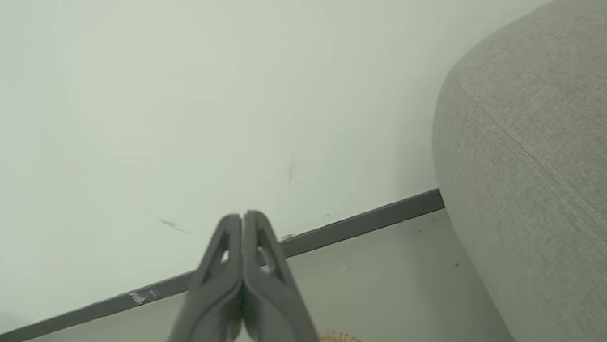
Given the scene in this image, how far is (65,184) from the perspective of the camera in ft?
2.160

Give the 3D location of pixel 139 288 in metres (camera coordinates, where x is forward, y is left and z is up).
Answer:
(0.822, 0.357, -0.260)

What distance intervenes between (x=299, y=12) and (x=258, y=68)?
88mm

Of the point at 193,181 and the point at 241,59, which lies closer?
the point at 241,59

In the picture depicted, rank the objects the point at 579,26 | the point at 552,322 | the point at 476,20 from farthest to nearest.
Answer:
1. the point at 476,20
2. the point at 579,26
3. the point at 552,322

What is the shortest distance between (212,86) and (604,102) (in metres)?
0.440

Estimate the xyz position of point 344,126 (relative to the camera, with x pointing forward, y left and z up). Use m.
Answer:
(0.636, -0.059, 0.066)

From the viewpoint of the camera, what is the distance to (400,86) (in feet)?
1.991

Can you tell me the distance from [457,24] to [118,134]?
1.639 feet

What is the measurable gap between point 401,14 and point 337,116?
0.498ft

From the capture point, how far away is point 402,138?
25.79 inches

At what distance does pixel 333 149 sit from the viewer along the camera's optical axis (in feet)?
2.159

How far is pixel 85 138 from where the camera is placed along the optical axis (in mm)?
611

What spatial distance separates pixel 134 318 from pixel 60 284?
18.9 centimetres

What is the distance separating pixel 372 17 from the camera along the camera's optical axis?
0.552m

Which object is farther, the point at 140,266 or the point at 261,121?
the point at 140,266

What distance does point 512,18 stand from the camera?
56.6 cm

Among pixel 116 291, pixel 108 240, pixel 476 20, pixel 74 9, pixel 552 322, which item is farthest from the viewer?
pixel 116 291

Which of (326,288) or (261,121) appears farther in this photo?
(326,288)

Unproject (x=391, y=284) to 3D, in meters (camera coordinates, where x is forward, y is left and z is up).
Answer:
(0.659, -0.137, -0.179)

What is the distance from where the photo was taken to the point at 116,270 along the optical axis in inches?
30.95

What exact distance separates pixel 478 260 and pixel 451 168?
95mm

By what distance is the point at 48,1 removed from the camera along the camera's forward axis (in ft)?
1.628
